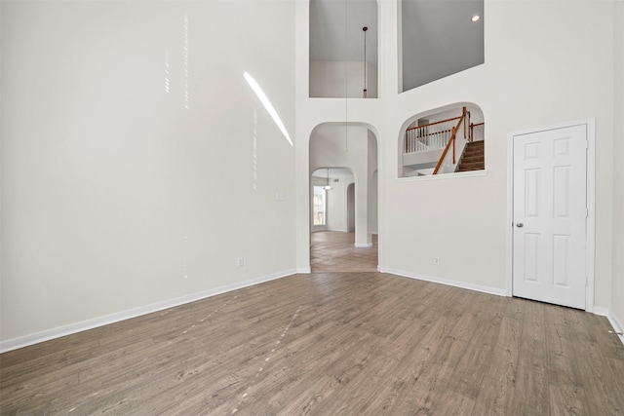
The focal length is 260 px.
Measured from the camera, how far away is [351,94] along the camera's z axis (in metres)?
7.63

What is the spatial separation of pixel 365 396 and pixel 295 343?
789 mm

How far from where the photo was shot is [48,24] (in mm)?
2305

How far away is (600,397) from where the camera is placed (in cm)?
159

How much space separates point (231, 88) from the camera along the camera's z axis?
372 centimetres

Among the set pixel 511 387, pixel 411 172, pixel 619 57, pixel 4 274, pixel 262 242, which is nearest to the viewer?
pixel 511 387

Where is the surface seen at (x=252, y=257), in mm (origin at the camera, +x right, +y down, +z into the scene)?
(-927, 768, 3969)

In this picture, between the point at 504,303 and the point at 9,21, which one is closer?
the point at 9,21

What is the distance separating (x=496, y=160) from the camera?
3480mm

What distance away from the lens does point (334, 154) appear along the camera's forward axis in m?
7.66

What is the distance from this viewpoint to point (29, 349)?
2.18m

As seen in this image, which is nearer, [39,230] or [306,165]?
[39,230]

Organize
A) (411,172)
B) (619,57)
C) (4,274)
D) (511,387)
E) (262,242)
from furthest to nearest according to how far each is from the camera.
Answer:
1. (411,172)
2. (262,242)
3. (619,57)
4. (4,274)
5. (511,387)

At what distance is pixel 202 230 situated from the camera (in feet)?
11.1

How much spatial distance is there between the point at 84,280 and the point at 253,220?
205cm

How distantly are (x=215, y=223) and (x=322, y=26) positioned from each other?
5.65m

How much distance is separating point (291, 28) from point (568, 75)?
4061mm

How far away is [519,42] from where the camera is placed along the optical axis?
130 inches

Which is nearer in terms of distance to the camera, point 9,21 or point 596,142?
point 9,21

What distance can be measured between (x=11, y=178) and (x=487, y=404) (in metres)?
3.88

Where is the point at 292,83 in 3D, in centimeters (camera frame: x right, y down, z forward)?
(-34, -222, 458)

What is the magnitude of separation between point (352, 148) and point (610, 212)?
222 inches

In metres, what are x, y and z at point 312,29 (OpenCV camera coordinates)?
(0.01, -4.44, 6.39)
